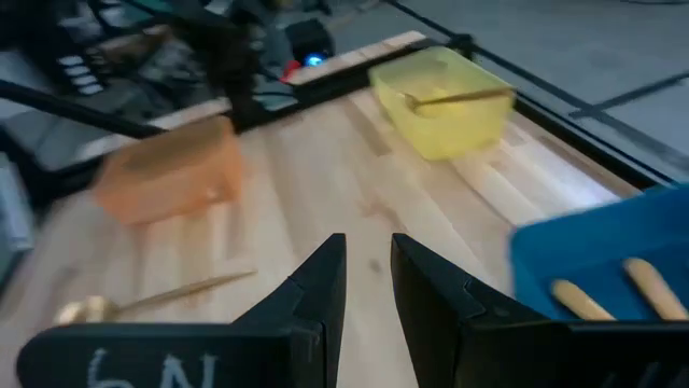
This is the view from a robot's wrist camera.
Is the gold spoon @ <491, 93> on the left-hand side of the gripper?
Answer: no
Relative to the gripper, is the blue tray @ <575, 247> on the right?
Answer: yes
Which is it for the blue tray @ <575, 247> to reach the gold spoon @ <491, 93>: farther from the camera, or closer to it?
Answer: farther
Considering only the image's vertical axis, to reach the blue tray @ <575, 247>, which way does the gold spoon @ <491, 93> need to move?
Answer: down
